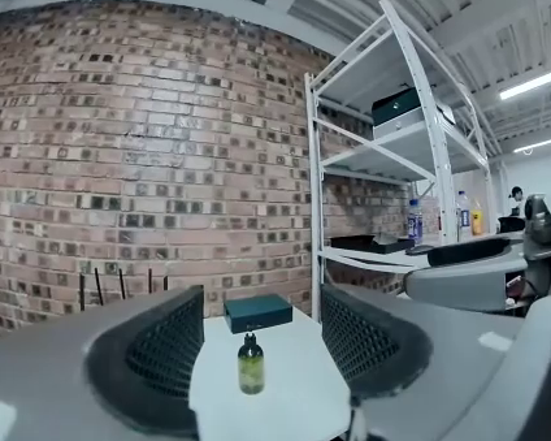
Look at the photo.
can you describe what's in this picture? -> A wide-angle indoor view shows a white table with a small greenish bottle and a dark teal box between two dark mesh-like gripper parts, with a brick wall and a white shelving unit behind.
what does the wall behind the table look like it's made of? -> It looks like it's made of brick.
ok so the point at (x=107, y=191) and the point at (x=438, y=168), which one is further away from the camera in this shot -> The point at (x=107, y=191)
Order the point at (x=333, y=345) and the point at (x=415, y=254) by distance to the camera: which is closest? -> The point at (x=333, y=345)
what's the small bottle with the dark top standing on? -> It's standing on a white tabletop.
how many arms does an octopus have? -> An octopus has eight arms.
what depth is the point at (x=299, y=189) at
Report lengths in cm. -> Around 95.5 cm
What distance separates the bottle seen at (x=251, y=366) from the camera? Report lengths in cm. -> Around 38.3 cm
